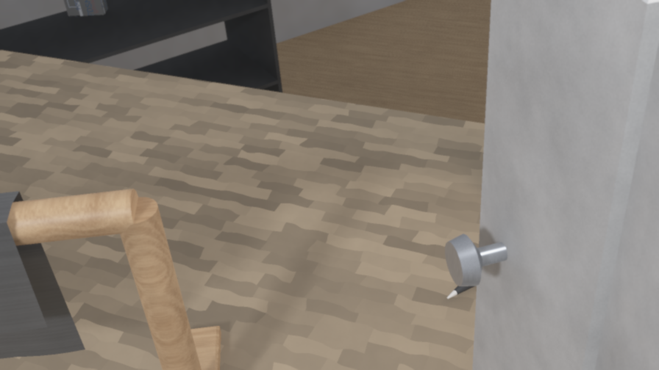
<question>Give me the depth of pixel (x=585, y=242).
a: 146mm
b: 215mm
c: 465mm
d: 316mm</question>
<answer>d: 316mm</answer>
<question>Which is closer to where the photo was taken from, pixel (x=315, y=266) or pixel (x=137, y=132)?
a: pixel (x=137, y=132)
b: pixel (x=315, y=266)</question>
<answer>b: pixel (x=315, y=266)</answer>
<question>How far does the camera sit from pixel (x=300, y=230)?
a: 2484mm
b: 372mm
c: 1319mm
d: 700mm</question>
<answer>d: 700mm</answer>
<question>Does pixel (x=137, y=281) lie farther from the camera than pixel (x=201, y=330)?
a: Yes
b: No</question>
<answer>b: No</answer>
<question>For this image, determine the depth of pixel (x=15, y=352).
a: 945mm
b: 511mm
c: 150mm
d: 277mm</question>
<answer>b: 511mm</answer>
<question>Measure pixel (x=15, y=352) to pixel (x=585, y=242), straight line.
a: 800mm
b: 180mm
c: 379mm
d: 1686mm</question>
<answer>c: 379mm</answer>
<question>Next, the distance between pixel (x=137, y=281) and pixel (x=300, y=230).
a: 582mm
b: 268mm</question>
<answer>b: 268mm</answer>
